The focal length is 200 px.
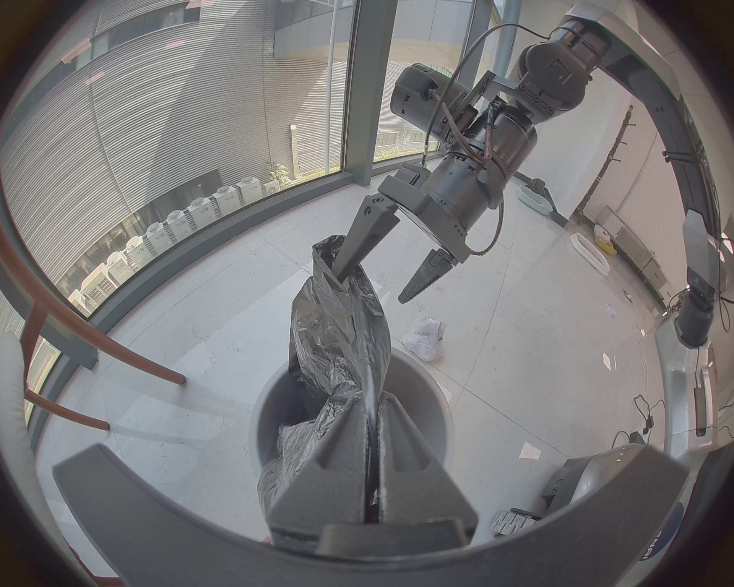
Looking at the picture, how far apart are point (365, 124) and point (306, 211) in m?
0.49

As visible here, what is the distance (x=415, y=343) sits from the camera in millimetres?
473

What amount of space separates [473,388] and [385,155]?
136.5cm

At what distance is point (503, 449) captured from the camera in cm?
35.8

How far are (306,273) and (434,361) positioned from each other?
0.46 m

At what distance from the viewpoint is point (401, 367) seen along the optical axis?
237 mm

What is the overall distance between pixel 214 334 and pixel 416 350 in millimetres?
542

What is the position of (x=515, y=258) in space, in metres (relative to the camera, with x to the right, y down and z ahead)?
(0.709, -0.165, 0.799)

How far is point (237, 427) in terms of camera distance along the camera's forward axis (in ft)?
1.09

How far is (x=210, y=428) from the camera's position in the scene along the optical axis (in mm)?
313

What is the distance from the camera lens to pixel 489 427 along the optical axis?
0.40 m

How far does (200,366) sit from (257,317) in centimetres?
20.3

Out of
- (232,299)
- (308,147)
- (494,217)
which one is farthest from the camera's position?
(494,217)

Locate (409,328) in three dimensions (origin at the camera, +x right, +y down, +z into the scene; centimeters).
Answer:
(11.9, 9.9, 53.8)

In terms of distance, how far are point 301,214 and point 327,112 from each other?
0.49 m

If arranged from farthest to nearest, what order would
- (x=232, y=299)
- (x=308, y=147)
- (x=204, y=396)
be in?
(x=308, y=147)
(x=232, y=299)
(x=204, y=396)

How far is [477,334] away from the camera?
0.56 meters

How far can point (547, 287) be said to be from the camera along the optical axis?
71.7 cm

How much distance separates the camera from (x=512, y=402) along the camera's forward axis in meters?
0.43

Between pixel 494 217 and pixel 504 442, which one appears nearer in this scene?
pixel 504 442

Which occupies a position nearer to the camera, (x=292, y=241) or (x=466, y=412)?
(x=466, y=412)

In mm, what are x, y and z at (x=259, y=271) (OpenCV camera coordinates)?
(-351, -73, 594)

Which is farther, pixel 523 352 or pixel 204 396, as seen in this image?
pixel 523 352
